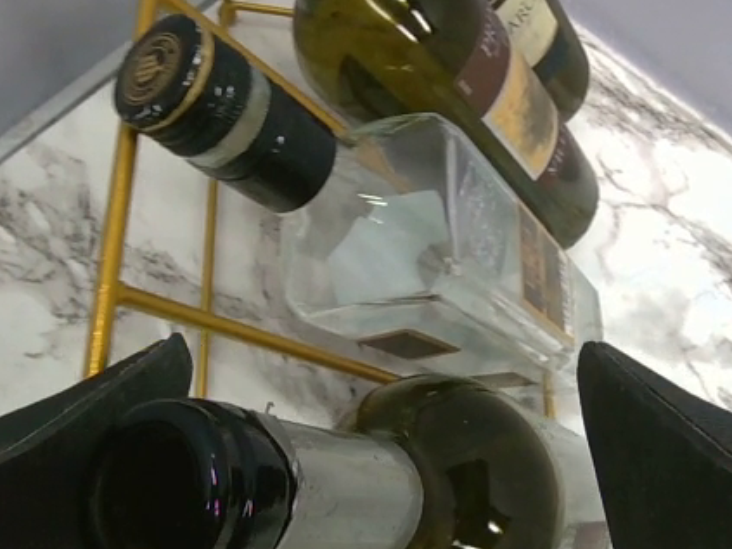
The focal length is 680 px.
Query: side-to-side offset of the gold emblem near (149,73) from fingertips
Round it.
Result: 5 cm left
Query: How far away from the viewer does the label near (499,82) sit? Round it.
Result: 27 cm
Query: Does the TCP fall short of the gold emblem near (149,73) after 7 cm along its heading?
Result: no
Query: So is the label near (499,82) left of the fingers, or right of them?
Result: right
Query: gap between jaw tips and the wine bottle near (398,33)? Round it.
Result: 13 cm
